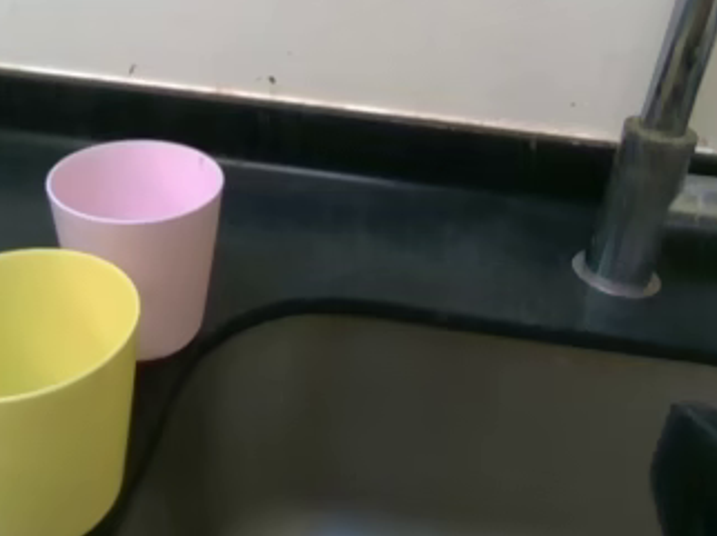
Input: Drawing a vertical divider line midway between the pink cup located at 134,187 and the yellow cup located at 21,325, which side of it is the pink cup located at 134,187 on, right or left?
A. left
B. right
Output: B
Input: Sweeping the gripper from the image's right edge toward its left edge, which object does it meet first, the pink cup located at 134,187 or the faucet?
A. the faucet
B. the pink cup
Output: A
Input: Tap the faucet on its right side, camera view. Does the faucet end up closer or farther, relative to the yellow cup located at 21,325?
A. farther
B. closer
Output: B
